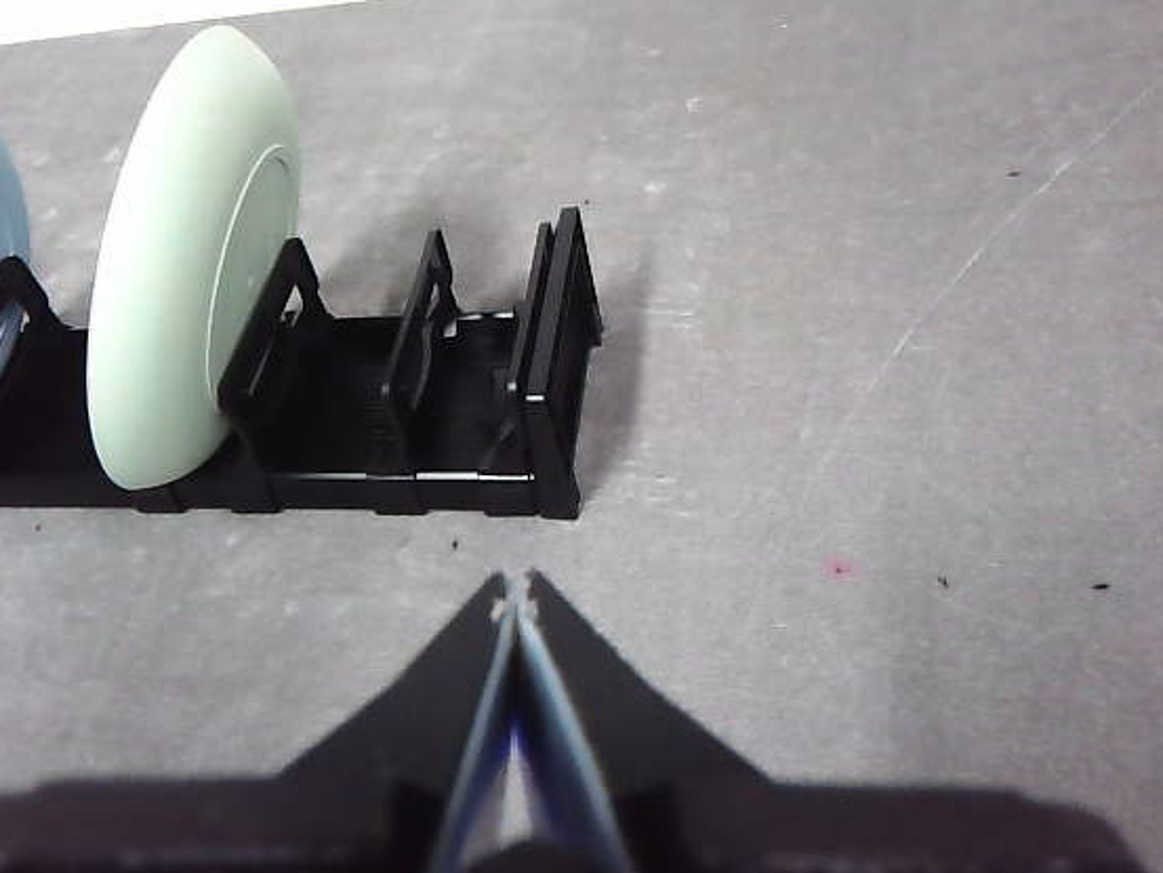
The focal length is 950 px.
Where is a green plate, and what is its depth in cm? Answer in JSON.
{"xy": [190, 251], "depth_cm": 33.4}
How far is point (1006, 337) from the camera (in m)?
0.43
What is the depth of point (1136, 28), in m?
0.56
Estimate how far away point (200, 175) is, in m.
0.33
